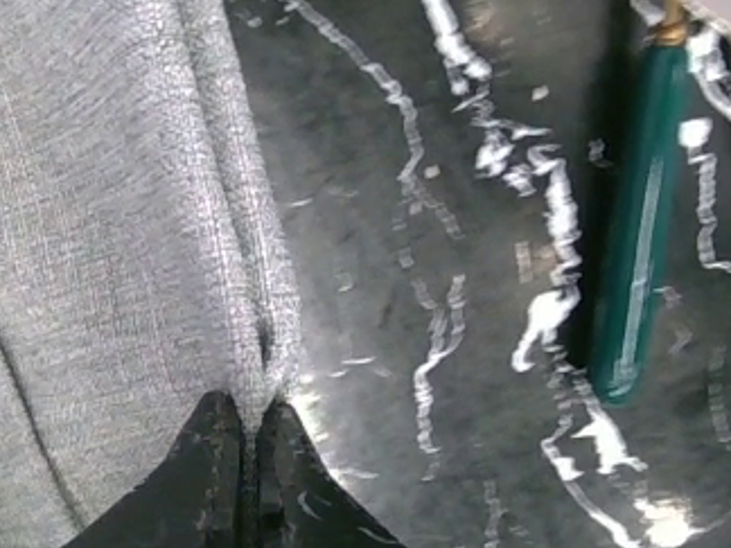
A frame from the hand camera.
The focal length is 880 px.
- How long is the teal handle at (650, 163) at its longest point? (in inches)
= 3
